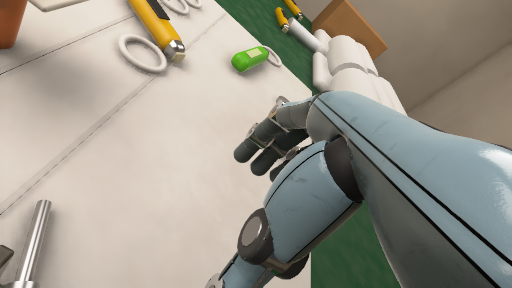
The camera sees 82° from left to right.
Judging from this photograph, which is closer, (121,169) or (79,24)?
(121,169)

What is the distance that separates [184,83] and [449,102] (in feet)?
8.657

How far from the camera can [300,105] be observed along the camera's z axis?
0.170 meters

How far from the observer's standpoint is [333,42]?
165.0 cm

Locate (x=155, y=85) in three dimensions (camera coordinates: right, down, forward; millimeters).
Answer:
(-198, -115, 584)

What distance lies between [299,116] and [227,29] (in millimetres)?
926

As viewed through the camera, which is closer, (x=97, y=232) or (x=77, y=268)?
(x=77, y=268)

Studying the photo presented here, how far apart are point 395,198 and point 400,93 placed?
308.6 centimetres

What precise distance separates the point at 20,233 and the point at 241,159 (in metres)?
0.250

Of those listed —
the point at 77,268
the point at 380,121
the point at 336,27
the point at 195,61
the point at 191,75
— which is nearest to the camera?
the point at 380,121

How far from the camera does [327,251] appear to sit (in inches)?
25.64

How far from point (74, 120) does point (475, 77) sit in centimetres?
300.1

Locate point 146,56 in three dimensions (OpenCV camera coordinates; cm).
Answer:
(-22.9, -18.3, 61.9)

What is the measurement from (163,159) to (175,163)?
0.022 m

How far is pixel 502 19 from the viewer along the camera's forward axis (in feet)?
7.691

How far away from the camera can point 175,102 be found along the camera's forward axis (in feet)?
1.950

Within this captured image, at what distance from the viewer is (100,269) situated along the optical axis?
333 mm

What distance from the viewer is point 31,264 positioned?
0.905 ft

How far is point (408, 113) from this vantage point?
289.6 cm

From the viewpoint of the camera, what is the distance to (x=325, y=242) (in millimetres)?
666

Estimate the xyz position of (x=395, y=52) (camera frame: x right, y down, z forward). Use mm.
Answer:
(1228, -805, 2608)

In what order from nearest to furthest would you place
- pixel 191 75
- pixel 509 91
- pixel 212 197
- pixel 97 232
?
pixel 97 232 → pixel 212 197 → pixel 191 75 → pixel 509 91

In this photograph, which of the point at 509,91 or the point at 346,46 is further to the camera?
the point at 509,91
